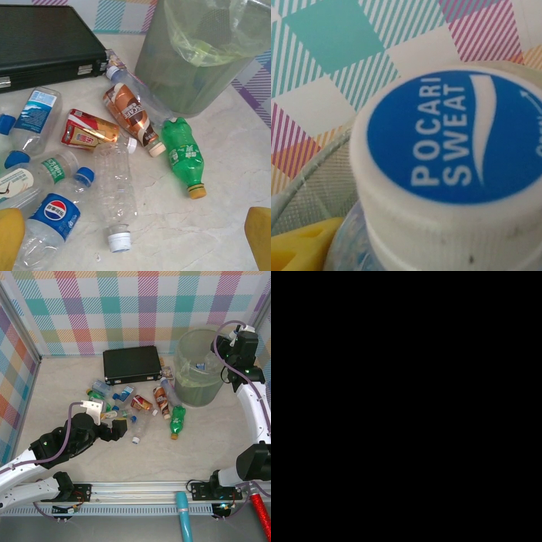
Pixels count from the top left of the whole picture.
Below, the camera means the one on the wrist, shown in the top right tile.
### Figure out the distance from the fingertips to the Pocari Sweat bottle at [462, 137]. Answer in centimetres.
around 4.9 centimetres

